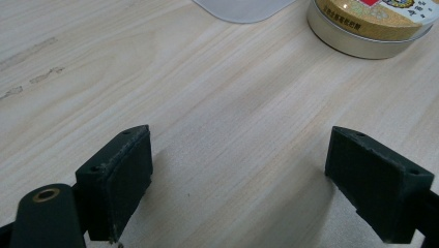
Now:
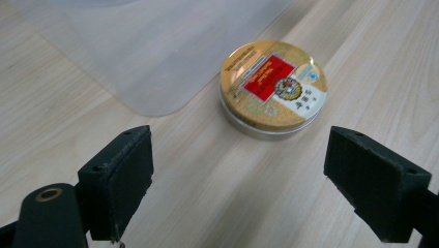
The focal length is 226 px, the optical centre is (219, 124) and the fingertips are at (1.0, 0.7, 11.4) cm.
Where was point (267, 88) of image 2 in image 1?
out of view
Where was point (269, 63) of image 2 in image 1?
out of view
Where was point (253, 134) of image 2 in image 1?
[346, 50]
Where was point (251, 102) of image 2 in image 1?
[355, 5]
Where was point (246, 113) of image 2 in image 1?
[351, 12]
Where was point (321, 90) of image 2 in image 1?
[435, 2]
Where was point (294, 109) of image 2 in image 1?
[406, 15]
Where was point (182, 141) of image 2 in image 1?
[266, 48]
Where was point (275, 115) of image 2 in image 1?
[385, 18]
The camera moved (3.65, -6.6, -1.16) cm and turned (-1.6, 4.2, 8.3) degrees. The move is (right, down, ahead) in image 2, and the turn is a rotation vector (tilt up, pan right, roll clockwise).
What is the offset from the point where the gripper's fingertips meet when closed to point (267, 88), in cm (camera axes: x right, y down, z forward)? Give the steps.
Same point in image 1: out of view, so can't triangulate
Depth: about 14.3 cm
Right of the camera = (x - centre x) * depth / focal length = (267 - 219) * 14.3 / 226 = 3.0 cm
Down from the camera = (y - centre y) * depth / focal length = (88 - 124) * 14.3 / 226 = -2.3 cm
Offset = (right, down, depth) - fingertips = (3.0, -2.3, 14.3) - (1.0, 0.7, 11.4) = (2.0, -3.0, 2.9) cm
Would closing now pinch that exact spot? no
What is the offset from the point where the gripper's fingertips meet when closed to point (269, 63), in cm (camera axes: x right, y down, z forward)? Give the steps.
Same point in image 1: out of view, so can't triangulate
Depth: about 15.2 cm
Right of the camera = (x - centre x) * depth / focal length = (269 - 219) * 15.2 / 226 = 3.4 cm
Down from the camera = (y - centre y) * depth / focal length = (63 - 124) * 15.2 / 226 = -4.1 cm
Offset = (right, down, depth) - fingertips = (3.4, -4.1, 15.2) - (1.0, 0.7, 11.4) = (2.4, -4.8, 3.8) cm
Would closing now pinch that exact spot? no
